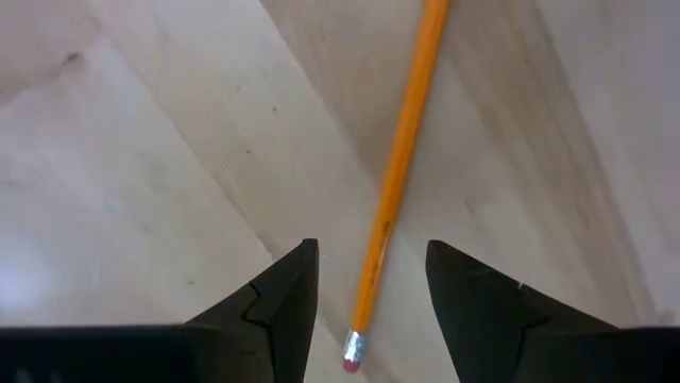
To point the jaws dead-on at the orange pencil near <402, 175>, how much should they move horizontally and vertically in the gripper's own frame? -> Right: 0.010 m; up: 0.021 m
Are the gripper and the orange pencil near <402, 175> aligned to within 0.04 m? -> Yep
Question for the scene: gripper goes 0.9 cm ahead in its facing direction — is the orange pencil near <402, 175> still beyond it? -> Yep
